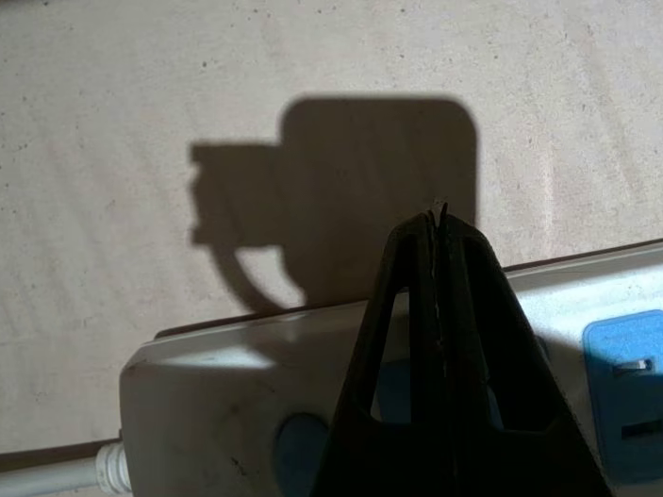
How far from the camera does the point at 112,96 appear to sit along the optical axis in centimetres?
15.9

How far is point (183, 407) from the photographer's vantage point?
139 millimetres

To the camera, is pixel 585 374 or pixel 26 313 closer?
pixel 585 374

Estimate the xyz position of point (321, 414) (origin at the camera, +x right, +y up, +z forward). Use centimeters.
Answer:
(-0.2, -3.7, 13.7)

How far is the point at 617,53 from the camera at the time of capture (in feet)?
0.483

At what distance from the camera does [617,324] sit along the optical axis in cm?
12.9

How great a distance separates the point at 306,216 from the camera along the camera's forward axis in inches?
6.13

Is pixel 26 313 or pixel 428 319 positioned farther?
pixel 26 313

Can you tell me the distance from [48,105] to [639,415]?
0.159 m

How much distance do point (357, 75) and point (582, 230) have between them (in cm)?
6.8

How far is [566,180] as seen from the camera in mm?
150

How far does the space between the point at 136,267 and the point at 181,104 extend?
4.3 centimetres

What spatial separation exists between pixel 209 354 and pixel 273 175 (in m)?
0.047

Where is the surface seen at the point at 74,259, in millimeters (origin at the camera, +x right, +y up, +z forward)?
(-66, -3, 165)

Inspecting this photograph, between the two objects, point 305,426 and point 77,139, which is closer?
point 305,426

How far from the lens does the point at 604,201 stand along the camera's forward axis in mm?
150

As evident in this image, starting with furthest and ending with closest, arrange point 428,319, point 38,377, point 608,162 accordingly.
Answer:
point 38,377 > point 608,162 > point 428,319

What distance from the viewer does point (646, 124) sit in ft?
0.485

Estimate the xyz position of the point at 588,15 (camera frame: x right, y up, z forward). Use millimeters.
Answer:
(63, 57, 147)

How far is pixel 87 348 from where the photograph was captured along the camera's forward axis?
168 millimetres

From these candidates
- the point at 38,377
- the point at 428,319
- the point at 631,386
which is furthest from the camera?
the point at 38,377

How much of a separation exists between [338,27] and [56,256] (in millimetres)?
93

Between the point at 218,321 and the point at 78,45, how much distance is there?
0.252ft
